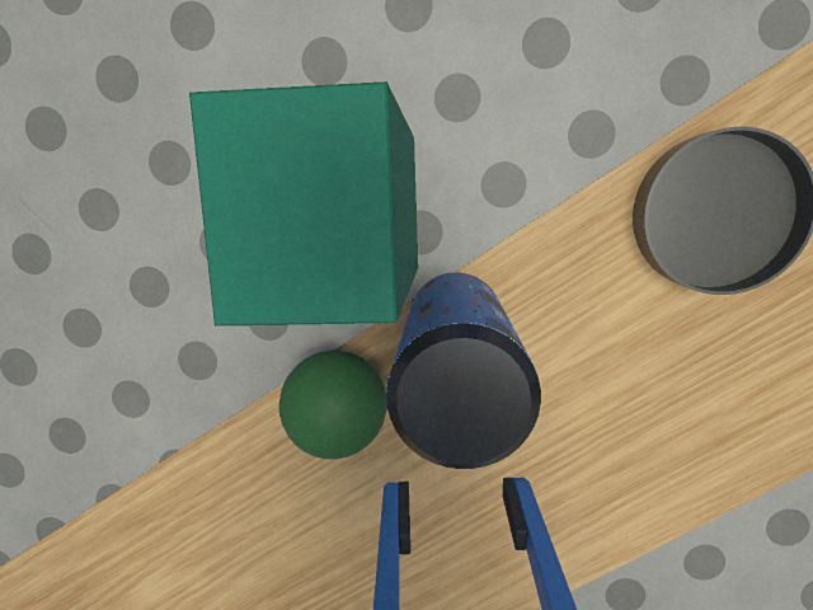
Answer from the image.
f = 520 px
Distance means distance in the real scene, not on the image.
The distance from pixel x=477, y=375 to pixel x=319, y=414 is 115 millimeters.
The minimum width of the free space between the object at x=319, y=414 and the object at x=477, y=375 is 24 millimeters.
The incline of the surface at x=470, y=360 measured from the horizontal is 0°.
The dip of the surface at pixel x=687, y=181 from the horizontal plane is 0°.
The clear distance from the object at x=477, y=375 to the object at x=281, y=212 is 9 millimeters.
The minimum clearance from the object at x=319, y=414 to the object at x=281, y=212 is 41 millimeters.
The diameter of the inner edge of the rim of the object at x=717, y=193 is 81 millimeters.
